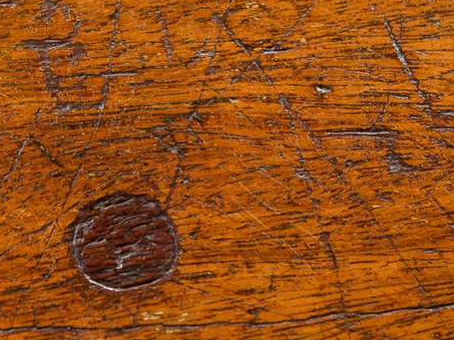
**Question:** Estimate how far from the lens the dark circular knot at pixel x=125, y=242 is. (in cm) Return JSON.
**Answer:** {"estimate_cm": 11.5}

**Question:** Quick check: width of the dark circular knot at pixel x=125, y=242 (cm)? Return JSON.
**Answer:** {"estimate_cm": 1.3}

